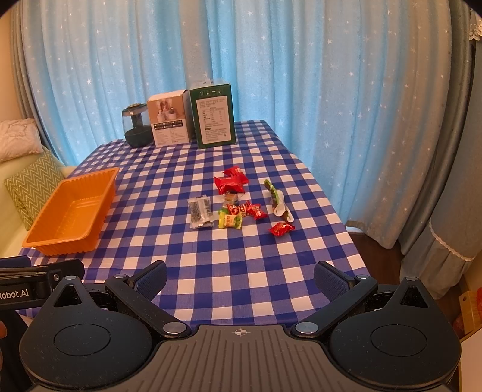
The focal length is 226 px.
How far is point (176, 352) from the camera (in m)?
0.046
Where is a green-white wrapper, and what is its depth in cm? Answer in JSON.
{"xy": [278, 201], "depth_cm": 44.0}
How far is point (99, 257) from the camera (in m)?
0.383
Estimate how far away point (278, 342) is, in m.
0.052
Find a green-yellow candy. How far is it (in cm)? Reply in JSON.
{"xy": [230, 222], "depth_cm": 42.6}
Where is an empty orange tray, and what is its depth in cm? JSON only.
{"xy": [72, 215], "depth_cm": 49.1}
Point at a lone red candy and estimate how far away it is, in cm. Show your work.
Location: (282, 229)
Edges: (271, 233), (290, 224)
Size in the image = √((290 - 271)² + (233 - 224)²) = 21 px
Real size ≈ 3.8 cm
Distance from the camera = focal length · real size / size in the image = 226 · 3.8 / 21 = 40.9 cm
